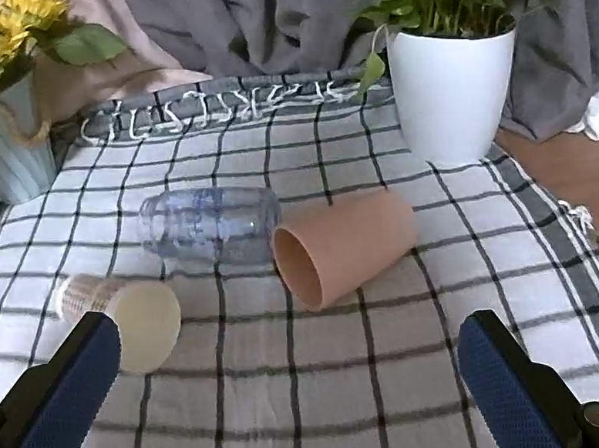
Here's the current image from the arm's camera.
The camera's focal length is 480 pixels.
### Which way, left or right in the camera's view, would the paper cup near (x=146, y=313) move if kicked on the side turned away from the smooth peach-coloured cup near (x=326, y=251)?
right

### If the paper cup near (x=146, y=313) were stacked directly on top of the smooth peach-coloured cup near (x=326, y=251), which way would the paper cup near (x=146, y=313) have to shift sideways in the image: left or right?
right

